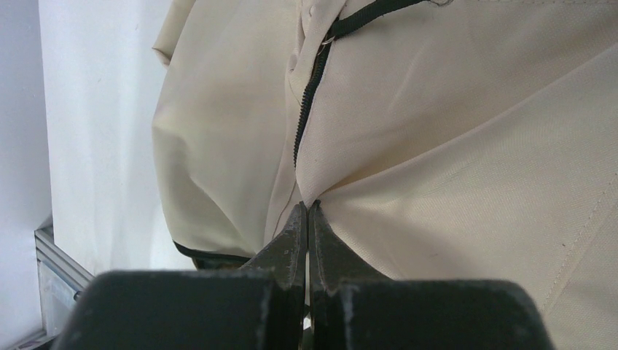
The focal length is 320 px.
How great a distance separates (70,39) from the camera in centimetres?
46.4

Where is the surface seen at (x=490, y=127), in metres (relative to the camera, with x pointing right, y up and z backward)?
(0.105, 0.028, -0.184)

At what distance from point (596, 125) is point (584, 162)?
21 mm

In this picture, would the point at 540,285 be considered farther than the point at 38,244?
No

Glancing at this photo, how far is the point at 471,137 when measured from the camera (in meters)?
0.187

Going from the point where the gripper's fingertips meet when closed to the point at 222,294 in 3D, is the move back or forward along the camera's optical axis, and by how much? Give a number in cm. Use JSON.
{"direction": "back", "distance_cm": 11.8}

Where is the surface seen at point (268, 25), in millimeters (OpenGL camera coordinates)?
(-32, 113, -235)

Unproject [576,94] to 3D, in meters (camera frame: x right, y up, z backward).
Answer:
(0.143, 0.044, -0.168)

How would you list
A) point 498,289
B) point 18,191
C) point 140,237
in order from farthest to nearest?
point 18,191
point 140,237
point 498,289

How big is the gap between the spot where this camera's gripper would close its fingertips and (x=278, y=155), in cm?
11.1

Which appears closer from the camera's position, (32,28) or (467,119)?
(467,119)

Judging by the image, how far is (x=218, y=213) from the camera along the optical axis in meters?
0.292

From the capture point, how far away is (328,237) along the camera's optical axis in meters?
0.102

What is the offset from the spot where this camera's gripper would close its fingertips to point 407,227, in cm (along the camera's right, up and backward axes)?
(6.5, -1.8, -5.9)

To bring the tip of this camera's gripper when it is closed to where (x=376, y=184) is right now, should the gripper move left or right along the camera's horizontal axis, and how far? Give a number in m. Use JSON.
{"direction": "right", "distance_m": 0.042}

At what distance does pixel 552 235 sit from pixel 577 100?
80 mm

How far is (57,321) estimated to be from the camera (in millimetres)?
700

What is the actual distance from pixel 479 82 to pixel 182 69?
9.36 inches

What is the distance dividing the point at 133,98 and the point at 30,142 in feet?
1.132

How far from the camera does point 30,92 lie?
1.837ft

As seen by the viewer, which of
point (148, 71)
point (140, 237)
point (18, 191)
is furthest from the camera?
point (18, 191)

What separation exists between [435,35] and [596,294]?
177mm

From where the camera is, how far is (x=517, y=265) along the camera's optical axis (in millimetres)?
198

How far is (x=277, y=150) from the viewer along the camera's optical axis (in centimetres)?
25.2

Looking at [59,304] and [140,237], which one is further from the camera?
[59,304]

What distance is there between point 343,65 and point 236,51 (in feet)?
0.357

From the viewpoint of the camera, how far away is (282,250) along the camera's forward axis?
9.1 centimetres
